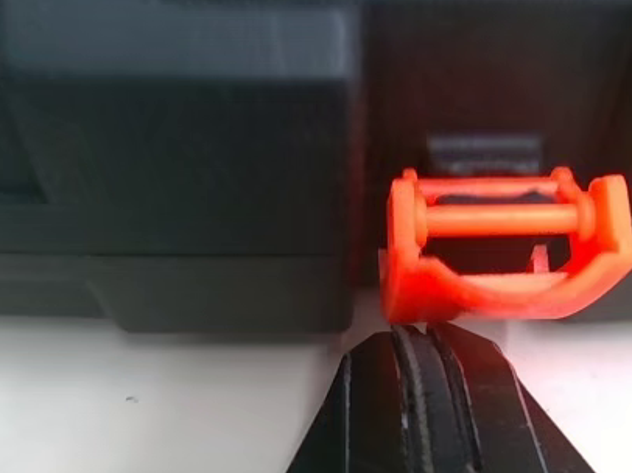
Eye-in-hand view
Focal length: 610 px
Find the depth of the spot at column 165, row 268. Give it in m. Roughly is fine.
0.08 meters
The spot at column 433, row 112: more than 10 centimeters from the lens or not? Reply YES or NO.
NO
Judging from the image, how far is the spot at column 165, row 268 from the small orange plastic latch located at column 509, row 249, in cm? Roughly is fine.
4 centimeters
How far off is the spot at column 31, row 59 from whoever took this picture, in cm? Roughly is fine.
6 centimeters
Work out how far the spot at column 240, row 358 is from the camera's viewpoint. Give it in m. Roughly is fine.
0.10 meters
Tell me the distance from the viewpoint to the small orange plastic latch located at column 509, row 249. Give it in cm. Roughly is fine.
7 centimeters
